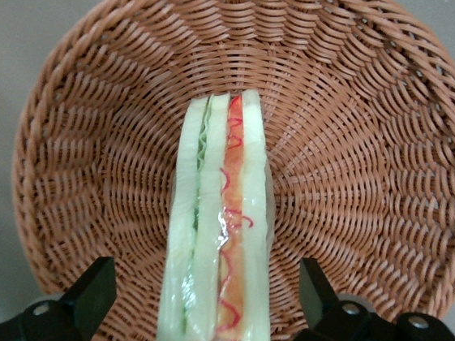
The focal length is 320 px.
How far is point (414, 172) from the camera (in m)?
0.212
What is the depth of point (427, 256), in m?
0.209
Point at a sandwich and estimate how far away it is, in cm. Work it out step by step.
Position in the image: (218, 231)
Endpoints: (170, 219), (273, 223)
Size in pixels = sqrt((273 - 170)^2 + (223 - 219)^2) = 103 px
True size ≈ 5.5 cm
Distance from the camera = focal length * true size / size in pixels = 320 * 5.5 / 103 = 17.1 cm
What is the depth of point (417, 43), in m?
0.169
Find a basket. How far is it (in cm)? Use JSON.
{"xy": [362, 125], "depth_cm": 22.1}
